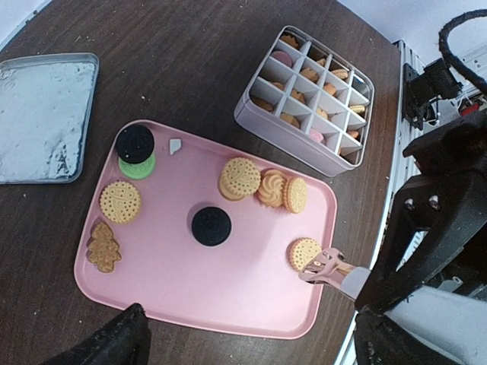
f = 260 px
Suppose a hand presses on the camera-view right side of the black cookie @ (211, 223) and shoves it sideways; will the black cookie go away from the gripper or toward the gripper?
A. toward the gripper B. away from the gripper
B
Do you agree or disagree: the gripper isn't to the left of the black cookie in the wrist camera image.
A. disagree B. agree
B
